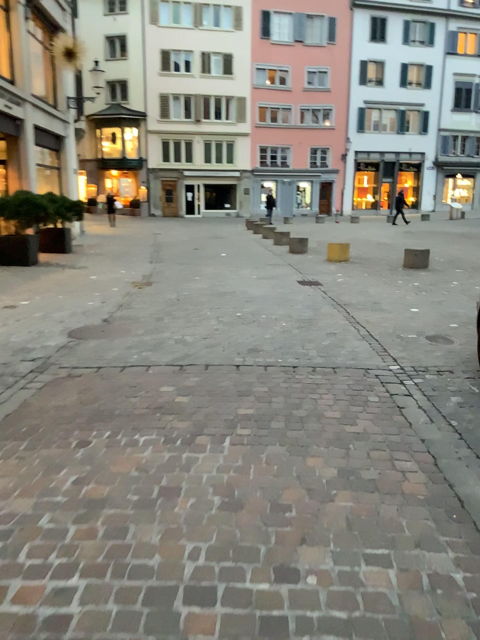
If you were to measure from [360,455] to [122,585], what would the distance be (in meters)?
1.47

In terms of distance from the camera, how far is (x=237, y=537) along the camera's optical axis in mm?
2119

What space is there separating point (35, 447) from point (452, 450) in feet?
7.72

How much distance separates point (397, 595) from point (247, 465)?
1052 mm

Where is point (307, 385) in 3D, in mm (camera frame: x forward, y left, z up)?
(3965, -513, -539)

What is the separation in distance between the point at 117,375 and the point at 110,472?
5.33 ft

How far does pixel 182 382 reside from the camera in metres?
4.02

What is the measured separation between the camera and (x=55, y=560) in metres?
2.00

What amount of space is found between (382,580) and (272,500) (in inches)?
24.9

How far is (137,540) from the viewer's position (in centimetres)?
211

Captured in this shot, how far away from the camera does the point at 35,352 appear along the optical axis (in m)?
4.81

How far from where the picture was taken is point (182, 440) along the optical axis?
3029 millimetres

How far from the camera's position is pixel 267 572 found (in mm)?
1914

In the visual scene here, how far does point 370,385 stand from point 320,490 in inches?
64.4

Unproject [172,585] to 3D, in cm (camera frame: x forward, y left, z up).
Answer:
(185, 23, -95)

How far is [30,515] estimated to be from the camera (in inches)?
90.9

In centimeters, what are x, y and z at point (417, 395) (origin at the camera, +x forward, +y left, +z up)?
(380, -128, -59)

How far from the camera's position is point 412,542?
2115 mm
